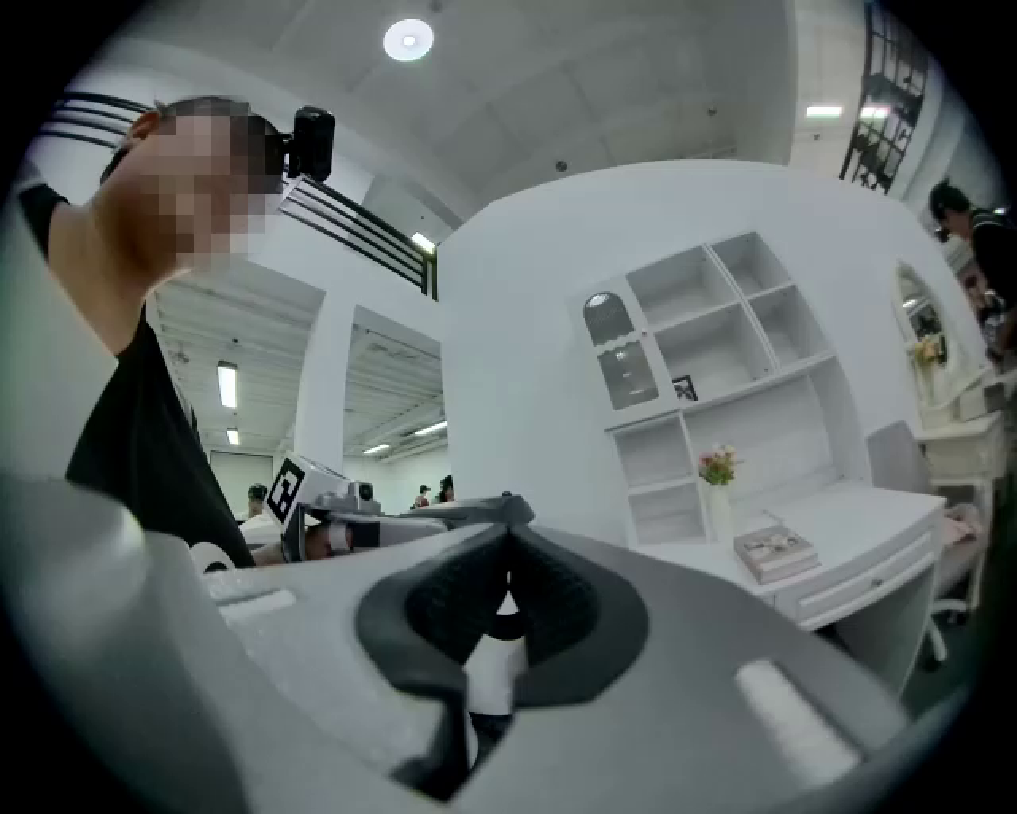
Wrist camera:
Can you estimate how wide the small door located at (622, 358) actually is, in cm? It measures about 27.8 centimeters.
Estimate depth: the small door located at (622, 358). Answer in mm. Roughly 910 millimeters from the viewpoint.
